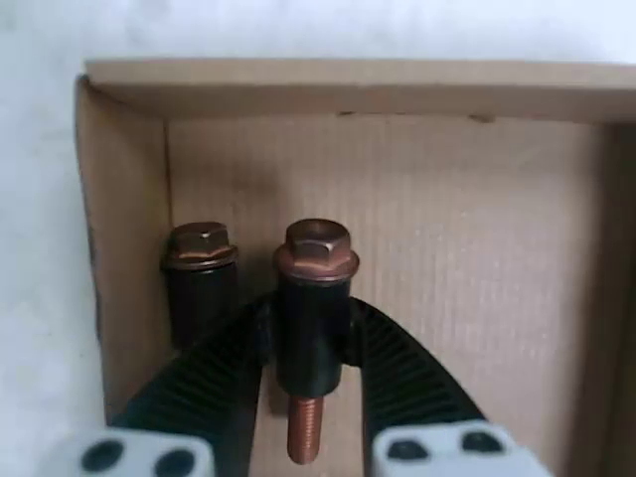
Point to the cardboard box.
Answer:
(347, 90)

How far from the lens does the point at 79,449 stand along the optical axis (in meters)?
0.073

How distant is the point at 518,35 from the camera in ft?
0.465

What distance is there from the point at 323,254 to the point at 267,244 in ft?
0.132

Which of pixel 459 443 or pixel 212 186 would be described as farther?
pixel 212 186

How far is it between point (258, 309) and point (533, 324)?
99 millimetres

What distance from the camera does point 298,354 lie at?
4.71 inches

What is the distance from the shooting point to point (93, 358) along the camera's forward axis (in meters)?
0.147

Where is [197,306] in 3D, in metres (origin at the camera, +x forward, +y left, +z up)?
(0.130, 0.038, -0.020)

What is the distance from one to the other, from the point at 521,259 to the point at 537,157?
0.034 meters

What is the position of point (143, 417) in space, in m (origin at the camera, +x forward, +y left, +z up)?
(0.084, 0.034, -0.033)

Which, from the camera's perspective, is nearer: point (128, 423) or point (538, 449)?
point (128, 423)

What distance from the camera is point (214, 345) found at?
0.106 metres

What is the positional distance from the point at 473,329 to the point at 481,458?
0.088 m

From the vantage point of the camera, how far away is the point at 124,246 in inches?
4.36

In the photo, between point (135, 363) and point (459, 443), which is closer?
point (459, 443)

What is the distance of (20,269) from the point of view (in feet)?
0.463

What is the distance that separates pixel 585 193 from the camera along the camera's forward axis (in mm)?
150
